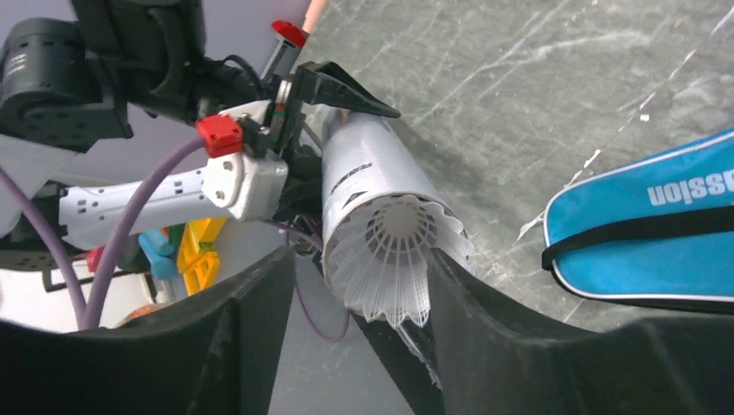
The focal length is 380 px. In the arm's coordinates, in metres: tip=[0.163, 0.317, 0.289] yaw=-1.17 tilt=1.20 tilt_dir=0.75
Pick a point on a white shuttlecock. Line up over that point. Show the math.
White shuttlecock: at (383, 239)
Going straight down, the gripper lands at: (557, 267)
Error right in the picture ≈ -0.023 m
Error up in the picture ≈ 0.010 m
Picture right, in the arm's axes = (cos(yaw), sin(yaw)) = (cos(-1.17), sin(-1.17)) = (0.390, -0.921)
Picture up, in the arm's axes = (-sin(yaw), cos(yaw)) = (0.921, 0.390)
Move = error right × picture right + error up × picture up = -0.023 × (0.390, -0.921) + 0.010 × (0.921, 0.390) = (0.000, 0.025) m
Goal = tip + move = (0.163, 0.317) + (0.000, 0.025) = (0.163, 0.342) m
Distance to move = √(0.000² + 0.025²) = 0.025 m
Lined up before the move (within 0.02 m)? 0.025 ≥ 0.02, so no
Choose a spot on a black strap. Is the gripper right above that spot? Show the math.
Black strap: at (707, 220)
Going straight down, the gripper lands at: (557, 267)
Error right in the picture ≈ 0.106 m
Error up in the picture ≈ 0.031 m
Picture right, in the arm's axes = (cos(yaw), sin(yaw)) = (cos(-1.17), sin(-1.17)) = (0.390, -0.921)
Picture up, in the arm's axes = (-sin(yaw), cos(yaw)) = (0.921, 0.390)
Move = error right × picture right + error up × picture up = 0.106 × (0.390, -0.921) + 0.031 × (0.921, 0.390) = (0.070, -0.086) m
Goal = tip + move = (0.163, 0.317) + (0.070, -0.086) = (0.233, 0.231) m
Distance to move = √(0.070² + (-0.086)²) = 0.111 m
Lined up (within 0.02 m)? 0.111 ≥ 0.02, so no
